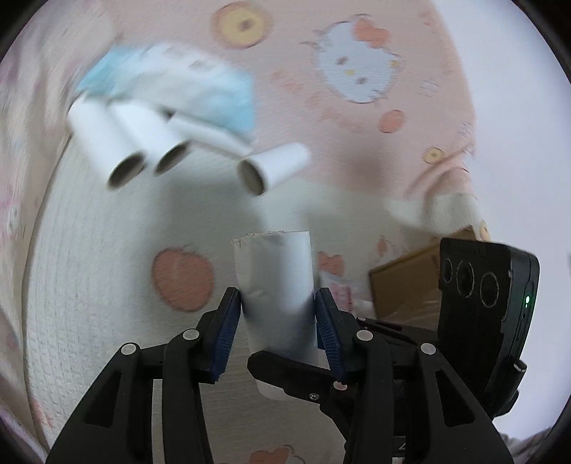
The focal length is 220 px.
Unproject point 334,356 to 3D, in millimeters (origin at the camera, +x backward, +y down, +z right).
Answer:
(-74, 46, 20)

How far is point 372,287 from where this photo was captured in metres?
0.353

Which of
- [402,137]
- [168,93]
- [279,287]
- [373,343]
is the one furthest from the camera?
[402,137]

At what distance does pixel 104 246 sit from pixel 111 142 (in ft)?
0.281

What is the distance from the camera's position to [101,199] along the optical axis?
144 millimetres

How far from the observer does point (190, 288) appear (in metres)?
0.180

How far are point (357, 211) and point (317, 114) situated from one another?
20.2 cm

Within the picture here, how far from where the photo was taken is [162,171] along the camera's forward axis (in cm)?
19.0

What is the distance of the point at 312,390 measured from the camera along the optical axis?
0.096 m

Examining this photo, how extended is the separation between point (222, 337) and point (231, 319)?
0.58 inches

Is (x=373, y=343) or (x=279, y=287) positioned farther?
(x=279, y=287)

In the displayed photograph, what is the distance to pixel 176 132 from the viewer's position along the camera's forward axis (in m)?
0.169

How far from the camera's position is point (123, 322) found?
130 mm

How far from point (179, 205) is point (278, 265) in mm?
144

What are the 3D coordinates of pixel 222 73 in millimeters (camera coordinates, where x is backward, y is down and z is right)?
(-152, -149, -55)

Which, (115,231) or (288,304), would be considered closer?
(288,304)

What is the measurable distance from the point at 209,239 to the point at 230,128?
0.366 feet

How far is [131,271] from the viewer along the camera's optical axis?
150 mm

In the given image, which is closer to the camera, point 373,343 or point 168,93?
point 373,343

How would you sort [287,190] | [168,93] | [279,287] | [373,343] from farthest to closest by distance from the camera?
[287,190], [168,93], [279,287], [373,343]

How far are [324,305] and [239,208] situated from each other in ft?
0.562

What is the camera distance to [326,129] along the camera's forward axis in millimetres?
333

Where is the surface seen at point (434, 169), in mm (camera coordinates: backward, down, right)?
(-472, -187, 411)
